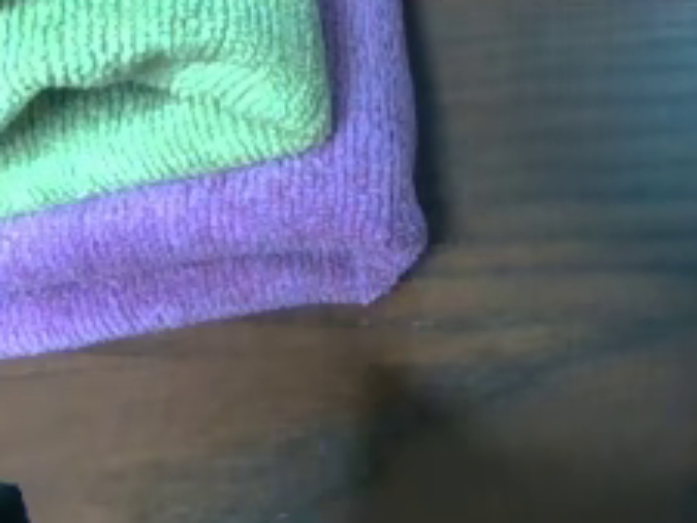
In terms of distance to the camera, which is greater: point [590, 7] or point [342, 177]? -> Point [590, 7]
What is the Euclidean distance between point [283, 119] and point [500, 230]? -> 5.0 centimetres
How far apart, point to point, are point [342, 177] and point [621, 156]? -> 5.8 centimetres
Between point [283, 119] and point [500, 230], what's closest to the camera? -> Point [283, 119]
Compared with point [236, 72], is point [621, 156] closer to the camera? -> No
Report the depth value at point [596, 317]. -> 18.0 centimetres
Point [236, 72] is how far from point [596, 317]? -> 7.7 centimetres
